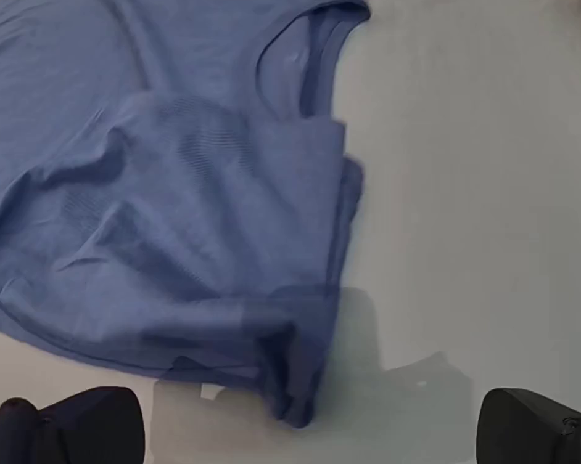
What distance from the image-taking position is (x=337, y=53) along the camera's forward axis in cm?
26.2

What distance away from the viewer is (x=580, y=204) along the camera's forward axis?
20.7cm

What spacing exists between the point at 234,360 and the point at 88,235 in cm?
11.3

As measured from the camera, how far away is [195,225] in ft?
0.611

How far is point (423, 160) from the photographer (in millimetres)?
218

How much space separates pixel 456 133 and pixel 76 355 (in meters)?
0.281

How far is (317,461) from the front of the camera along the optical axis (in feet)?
0.456

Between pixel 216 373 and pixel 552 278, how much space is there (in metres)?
0.209

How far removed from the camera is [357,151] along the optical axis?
0.218 metres

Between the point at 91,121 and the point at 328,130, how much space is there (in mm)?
174

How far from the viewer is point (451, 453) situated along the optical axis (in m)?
0.139

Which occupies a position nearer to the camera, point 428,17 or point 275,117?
point 275,117

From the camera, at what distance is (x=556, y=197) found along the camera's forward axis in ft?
0.685

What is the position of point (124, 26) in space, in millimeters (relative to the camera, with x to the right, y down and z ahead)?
(-166, -202, 285)

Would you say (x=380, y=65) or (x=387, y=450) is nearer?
(x=387, y=450)

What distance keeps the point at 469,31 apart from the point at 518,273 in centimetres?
26.6

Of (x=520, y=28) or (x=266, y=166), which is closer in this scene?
(x=266, y=166)

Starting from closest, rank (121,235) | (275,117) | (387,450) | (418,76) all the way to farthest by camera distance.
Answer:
(387,450), (121,235), (275,117), (418,76)

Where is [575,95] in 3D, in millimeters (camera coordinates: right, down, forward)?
(295, -145, 266)

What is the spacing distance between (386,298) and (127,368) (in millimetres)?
139

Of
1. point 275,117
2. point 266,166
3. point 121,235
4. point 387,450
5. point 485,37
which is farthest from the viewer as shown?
point 485,37

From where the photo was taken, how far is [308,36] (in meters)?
0.269

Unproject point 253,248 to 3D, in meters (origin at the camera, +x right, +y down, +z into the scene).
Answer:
(-0.020, 0.009, 0.182)
